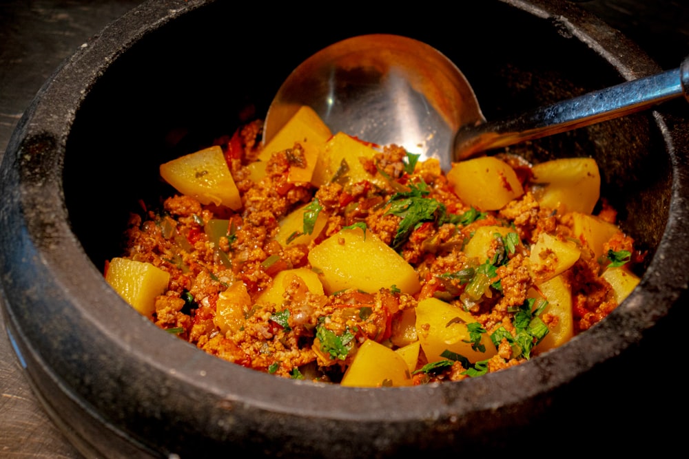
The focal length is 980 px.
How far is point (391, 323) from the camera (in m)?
0.358
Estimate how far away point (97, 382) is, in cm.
28.7
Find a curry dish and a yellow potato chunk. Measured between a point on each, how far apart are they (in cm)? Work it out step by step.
Curry dish: at (373, 257), depth ≈ 37.2 cm
Yellow potato chunk: at (361, 263), depth ≈ 37.0 cm
Gap in the image plane ≈ 0.5 cm
Depth gap = 37.2 - 37.0 = 0.2 cm
Total distance = √(gap in the image plane² + depth gap²) = √(0.5² + 0.2²) = 0.5 cm
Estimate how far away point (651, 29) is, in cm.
47.5
